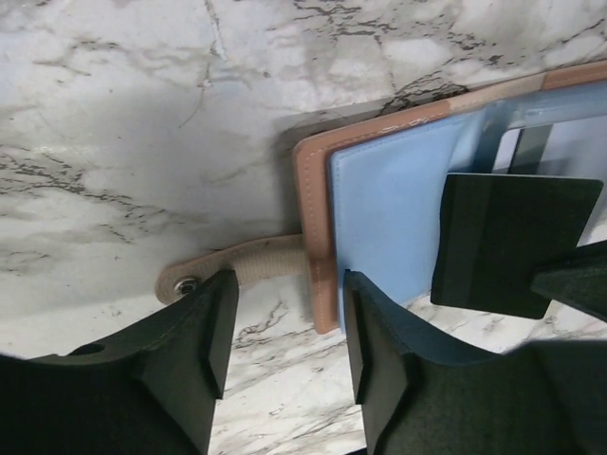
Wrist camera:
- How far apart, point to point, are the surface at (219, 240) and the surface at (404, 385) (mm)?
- 96 mm
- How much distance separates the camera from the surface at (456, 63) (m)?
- 0.125 m
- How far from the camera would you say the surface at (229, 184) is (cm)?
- 12.7 cm
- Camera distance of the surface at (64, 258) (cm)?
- 12.5 cm
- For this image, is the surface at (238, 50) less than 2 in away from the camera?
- nope
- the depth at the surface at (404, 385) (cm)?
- 6.0 cm
